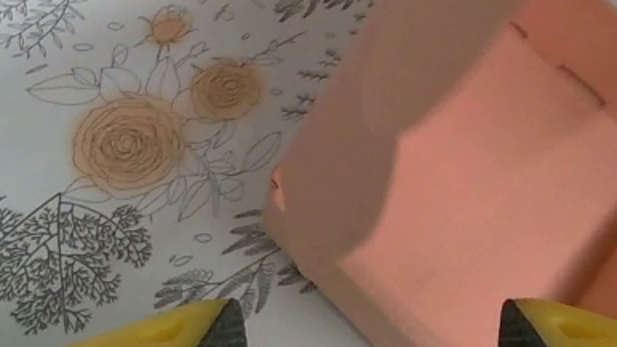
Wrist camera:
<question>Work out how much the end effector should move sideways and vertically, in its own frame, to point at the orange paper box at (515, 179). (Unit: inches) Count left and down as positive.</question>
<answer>-2.3, 2.4</answer>
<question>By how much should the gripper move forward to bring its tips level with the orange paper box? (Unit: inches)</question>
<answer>5.3</answer>
